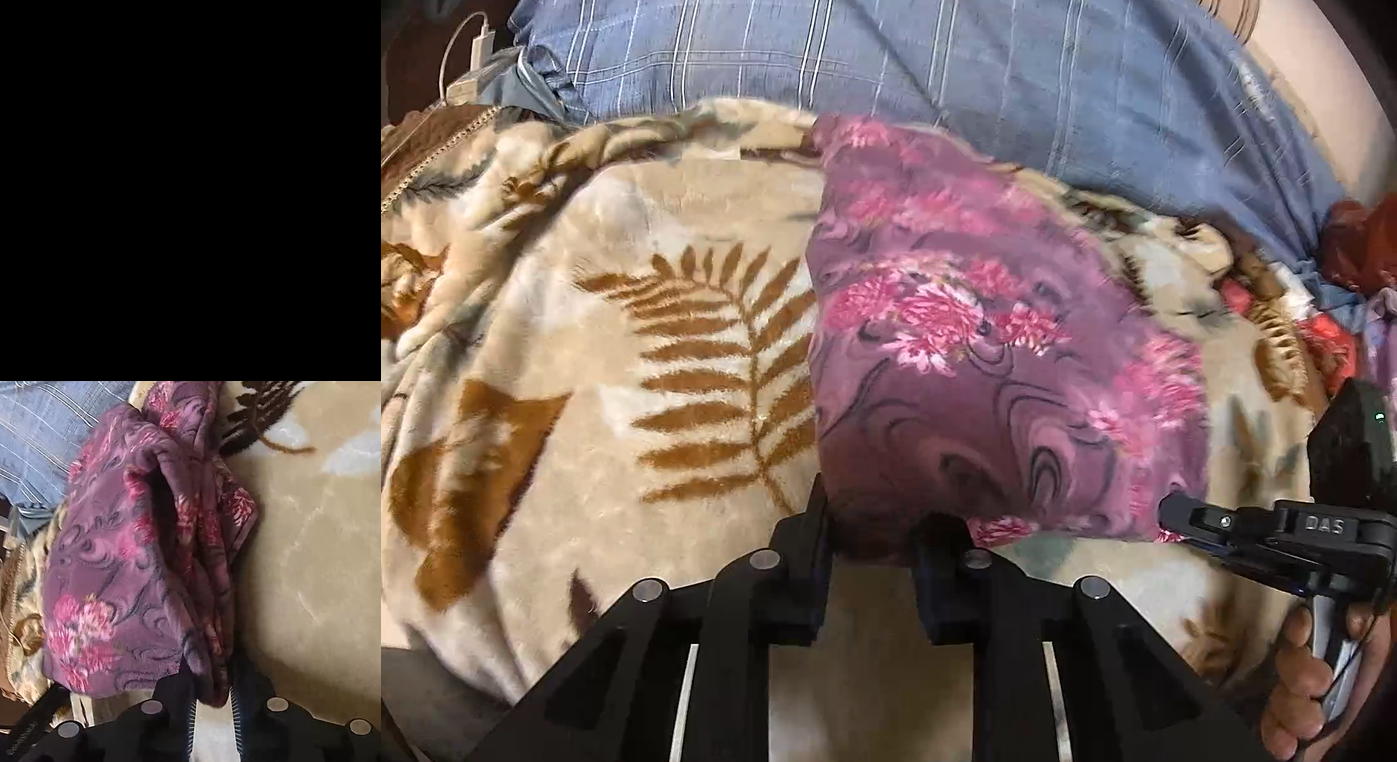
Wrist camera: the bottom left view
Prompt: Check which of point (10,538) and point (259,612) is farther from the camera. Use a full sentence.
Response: Of the two, point (10,538) and point (259,612), the farther is point (10,538).

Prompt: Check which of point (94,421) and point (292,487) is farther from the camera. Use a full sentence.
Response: Of the two, point (94,421) and point (292,487), the farther is point (94,421).

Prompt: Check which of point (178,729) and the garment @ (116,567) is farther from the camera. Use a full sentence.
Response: Of the two, point (178,729) and the garment @ (116,567), the farther is the garment @ (116,567).

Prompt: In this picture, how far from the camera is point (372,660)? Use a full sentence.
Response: Point (372,660) lies at roughly 71 millimetres from the camera.

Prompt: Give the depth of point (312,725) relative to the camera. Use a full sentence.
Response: The image puts point (312,725) at a depth of 65 millimetres.

